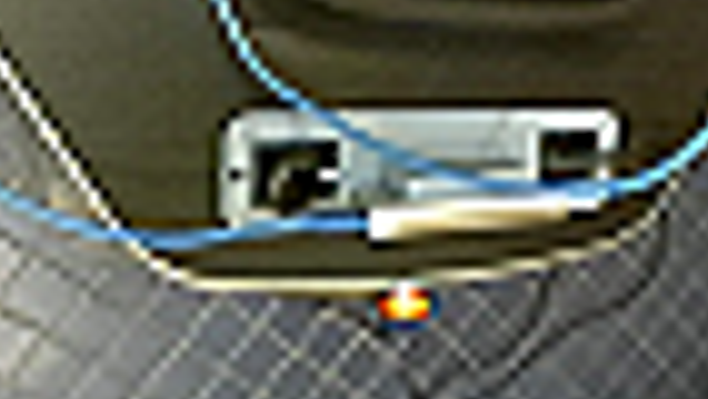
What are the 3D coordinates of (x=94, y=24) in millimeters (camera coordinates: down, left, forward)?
(-65, 96, 342)

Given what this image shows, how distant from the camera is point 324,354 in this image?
841 millimetres

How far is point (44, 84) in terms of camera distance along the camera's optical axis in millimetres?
336

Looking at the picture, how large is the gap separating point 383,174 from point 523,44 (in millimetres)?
93

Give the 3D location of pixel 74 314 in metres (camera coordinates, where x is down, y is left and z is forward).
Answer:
(0.092, 0.222, 0.716)

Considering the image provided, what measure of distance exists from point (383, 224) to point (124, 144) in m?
0.11

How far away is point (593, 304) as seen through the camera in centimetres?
99.1

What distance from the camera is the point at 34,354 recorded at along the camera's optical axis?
71.1cm

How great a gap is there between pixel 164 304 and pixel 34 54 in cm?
44.2

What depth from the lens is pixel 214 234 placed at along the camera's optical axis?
0.36 metres

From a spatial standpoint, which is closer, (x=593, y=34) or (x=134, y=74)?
(x=134, y=74)

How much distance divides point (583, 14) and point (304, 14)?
133mm

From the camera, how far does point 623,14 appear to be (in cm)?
42.2

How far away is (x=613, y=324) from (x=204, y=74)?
0.77 metres

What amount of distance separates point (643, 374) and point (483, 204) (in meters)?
0.76

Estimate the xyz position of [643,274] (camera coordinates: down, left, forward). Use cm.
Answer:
(8.6, -33.2, 101.1)

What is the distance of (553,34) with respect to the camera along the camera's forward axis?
0.43m

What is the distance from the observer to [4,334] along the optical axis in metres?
0.69

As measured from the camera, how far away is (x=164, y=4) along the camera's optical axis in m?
0.35
